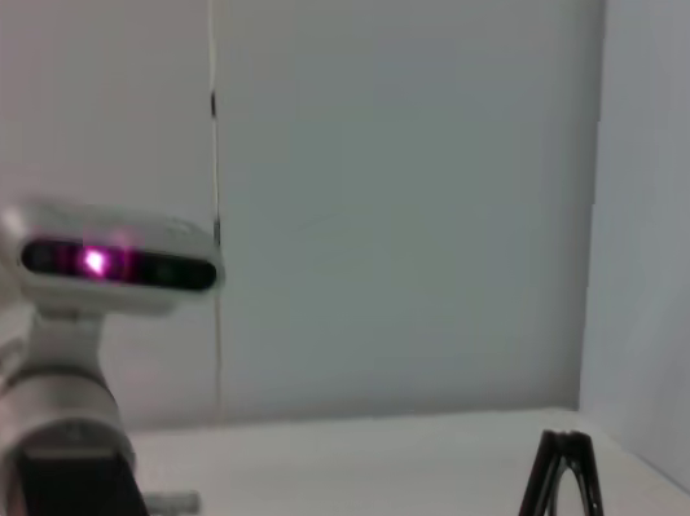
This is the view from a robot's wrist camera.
(1) Where along the depth axis is the spot at pixel (183,91), counting from the camera? Reply in plain English.
Solution: The range from the camera to the spot at pixel (183,91) is 0.695 m.
(2) Where along the depth axis is the spot at pixel (505,296), counting from the camera? Reply in plain English.
Solution: The range from the camera to the spot at pixel (505,296) is 0.823 m.
(3) Where along the depth axis is the spot at pixel (552,417), counting from the camera? Reply in plain English.
Solution: The range from the camera to the spot at pixel (552,417) is 0.836 m.
(4) Where along the depth axis is the spot at pixel (633,102), counting from the camera? Reply in plain English.
Solution: The range from the camera to the spot at pixel (633,102) is 0.728 m.
(5) Where along the depth axis is the spot at pixel (669,267), counting from the camera? Reply in plain English.
Solution: The range from the camera to the spot at pixel (669,267) is 0.682 m.
(6) Where along the depth axis is the spot at pixel (334,123), counting from the camera? Reply in plain English.
Solution: The range from the camera to the spot at pixel (334,123) is 0.735 m.
